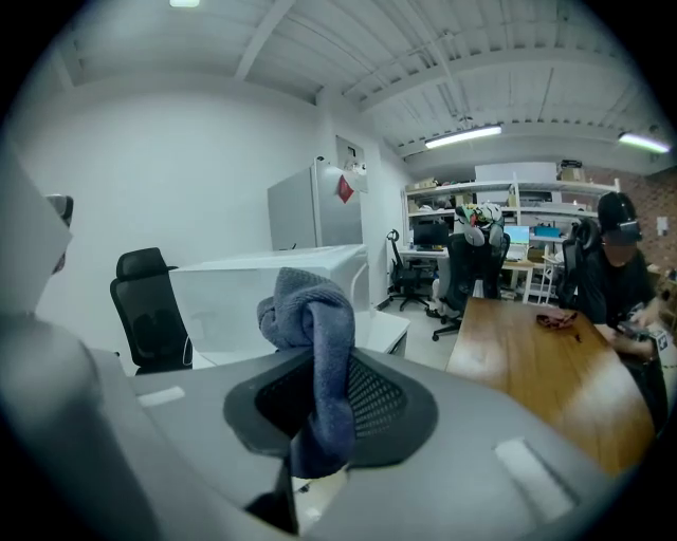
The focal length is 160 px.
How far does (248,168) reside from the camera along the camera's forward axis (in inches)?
42.92

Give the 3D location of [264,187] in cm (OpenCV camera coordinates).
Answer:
(-62.0, -69.2, 121.5)

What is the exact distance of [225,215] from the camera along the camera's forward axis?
103.6 cm

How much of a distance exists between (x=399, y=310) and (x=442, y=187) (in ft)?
7.302

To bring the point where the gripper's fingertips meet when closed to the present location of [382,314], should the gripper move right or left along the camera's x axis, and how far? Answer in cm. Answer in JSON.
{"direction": "right", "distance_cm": 17.6}

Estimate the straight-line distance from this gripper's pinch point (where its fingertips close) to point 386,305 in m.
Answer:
2.378

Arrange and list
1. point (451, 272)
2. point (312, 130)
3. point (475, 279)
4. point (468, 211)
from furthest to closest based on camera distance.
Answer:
point (312, 130)
point (451, 272)
point (475, 279)
point (468, 211)

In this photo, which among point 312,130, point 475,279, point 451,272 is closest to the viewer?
point 475,279

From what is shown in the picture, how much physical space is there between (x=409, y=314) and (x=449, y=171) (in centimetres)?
324.8

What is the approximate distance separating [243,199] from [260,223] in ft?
0.790

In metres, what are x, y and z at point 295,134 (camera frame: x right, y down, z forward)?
(-0.425, -1.360, 1.317)

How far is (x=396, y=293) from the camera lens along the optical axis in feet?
8.674

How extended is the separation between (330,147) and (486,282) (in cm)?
188.1

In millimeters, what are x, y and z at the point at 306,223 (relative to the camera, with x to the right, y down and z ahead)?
(-191, -275, 948)

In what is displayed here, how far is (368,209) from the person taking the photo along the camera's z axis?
1.824m

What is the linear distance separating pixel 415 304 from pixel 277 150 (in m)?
2.567

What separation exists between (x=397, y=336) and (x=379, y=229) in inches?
69.78

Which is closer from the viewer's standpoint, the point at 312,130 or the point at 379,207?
the point at 312,130

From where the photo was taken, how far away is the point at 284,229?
109.8cm

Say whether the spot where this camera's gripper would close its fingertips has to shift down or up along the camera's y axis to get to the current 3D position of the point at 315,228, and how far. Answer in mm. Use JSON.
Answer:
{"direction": "up", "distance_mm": 283}

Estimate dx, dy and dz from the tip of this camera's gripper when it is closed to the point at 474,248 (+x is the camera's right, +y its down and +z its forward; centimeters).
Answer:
(100.5, -19.5, 84.4)

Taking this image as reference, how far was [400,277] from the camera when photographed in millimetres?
2035

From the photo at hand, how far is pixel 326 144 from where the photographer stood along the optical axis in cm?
143.3

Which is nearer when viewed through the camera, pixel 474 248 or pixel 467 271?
pixel 474 248

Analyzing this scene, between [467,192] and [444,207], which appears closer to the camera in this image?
[467,192]

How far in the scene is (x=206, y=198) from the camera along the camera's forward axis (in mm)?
921

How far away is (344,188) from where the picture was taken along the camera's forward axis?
998mm
